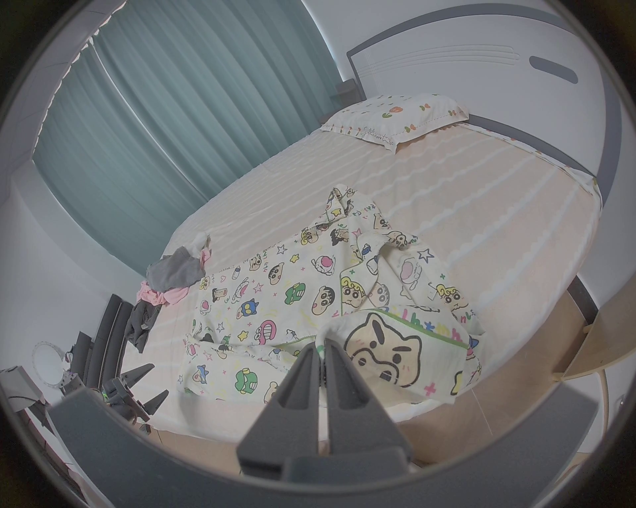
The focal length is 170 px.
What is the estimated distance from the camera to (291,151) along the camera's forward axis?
0.968 meters

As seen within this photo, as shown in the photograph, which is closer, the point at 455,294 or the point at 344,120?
the point at 455,294

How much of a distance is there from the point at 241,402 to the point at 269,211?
0.521 m

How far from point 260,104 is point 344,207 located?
4.647ft

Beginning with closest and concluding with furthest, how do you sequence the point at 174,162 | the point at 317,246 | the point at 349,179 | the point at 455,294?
the point at 455,294 < the point at 317,246 < the point at 349,179 < the point at 174,162

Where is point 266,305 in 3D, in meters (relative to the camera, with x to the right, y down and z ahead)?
(-0.102, 0.101, 0.326)

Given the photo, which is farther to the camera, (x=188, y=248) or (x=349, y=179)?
(x=188, y=248)

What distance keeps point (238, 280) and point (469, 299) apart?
0.465 meters

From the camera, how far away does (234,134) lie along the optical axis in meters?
1.174

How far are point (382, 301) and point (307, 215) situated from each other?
0.296 metres

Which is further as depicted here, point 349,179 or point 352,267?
point 349,179

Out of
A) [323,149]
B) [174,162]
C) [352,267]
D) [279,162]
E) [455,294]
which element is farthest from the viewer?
[174,162]

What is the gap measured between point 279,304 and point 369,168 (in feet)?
1.422

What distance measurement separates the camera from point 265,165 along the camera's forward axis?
3.440ft

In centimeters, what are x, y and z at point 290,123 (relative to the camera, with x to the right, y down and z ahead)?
(-24.0, -113.1, 125.6)

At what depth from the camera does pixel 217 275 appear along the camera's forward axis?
0.452m

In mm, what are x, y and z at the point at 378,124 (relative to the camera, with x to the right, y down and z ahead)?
(208, -445, 482)

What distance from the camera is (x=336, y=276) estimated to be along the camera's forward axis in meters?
0.285

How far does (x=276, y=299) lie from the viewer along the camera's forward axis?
1.067 feet

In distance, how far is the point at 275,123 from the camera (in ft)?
4.004

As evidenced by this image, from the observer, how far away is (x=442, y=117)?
420 mm

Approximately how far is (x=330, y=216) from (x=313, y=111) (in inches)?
59.68

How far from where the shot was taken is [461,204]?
26.0 cm
